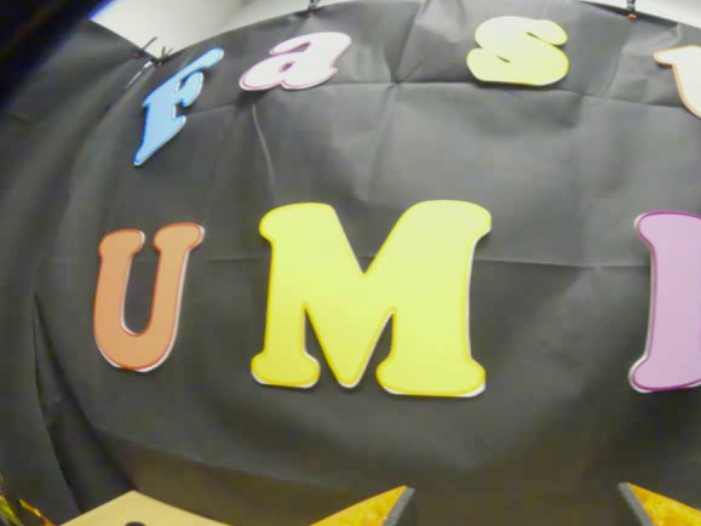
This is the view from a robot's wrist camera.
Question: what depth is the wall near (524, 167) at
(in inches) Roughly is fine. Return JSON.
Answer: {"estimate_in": 24}

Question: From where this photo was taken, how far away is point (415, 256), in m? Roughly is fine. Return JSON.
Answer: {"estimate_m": 0.59}

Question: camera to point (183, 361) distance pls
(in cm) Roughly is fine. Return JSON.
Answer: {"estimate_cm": 70}

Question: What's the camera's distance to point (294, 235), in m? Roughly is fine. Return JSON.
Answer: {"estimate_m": 0.67}

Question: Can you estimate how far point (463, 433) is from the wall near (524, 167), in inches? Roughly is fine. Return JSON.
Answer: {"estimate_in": 20}

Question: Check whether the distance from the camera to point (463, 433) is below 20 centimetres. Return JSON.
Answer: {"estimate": false}

